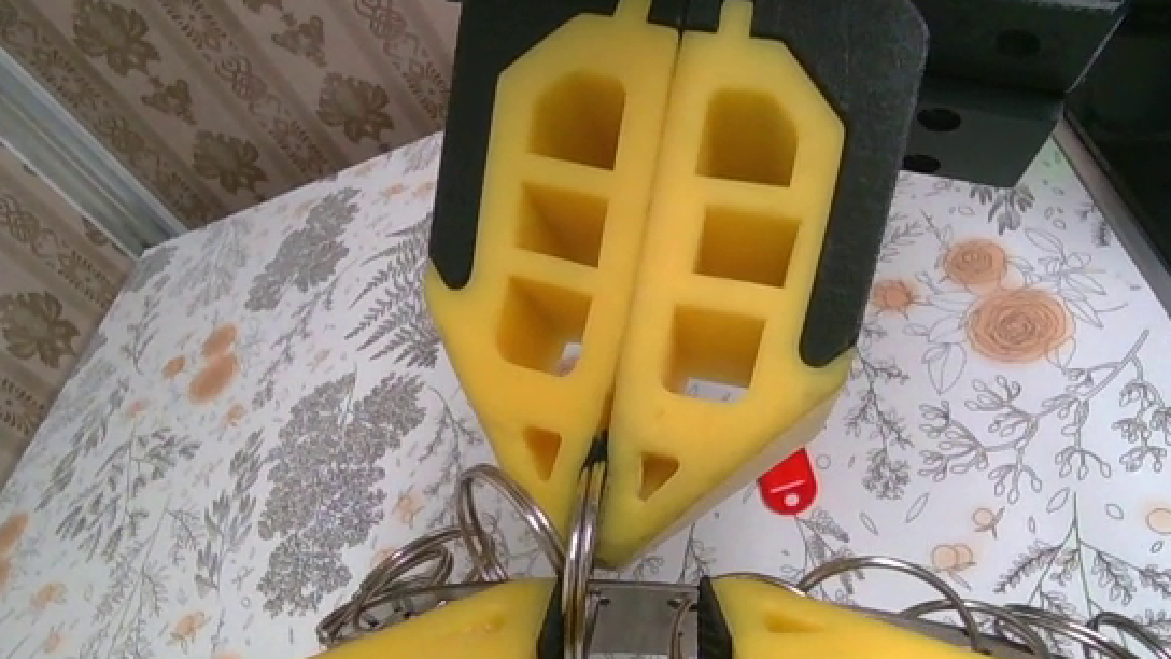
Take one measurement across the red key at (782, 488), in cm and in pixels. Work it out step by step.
True size ≈ 2.3 cm
Edge pixels: (762, 499), (814, 473)
Apparent size = √((814 − 762)² + (499 − 473)²) = 58 px
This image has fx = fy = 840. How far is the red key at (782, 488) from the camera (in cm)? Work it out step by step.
Depth = focal length × true size / apparent size = 840 × 2.3 / 58 = 33.3 cm
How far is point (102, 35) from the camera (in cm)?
68.0
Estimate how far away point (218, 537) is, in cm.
45.8
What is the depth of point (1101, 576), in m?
0.270
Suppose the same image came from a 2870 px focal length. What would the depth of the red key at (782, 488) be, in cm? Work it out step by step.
Depth = focal length × true size / apparent size = 2870 × 2.3 / 58 = 113.8 cm
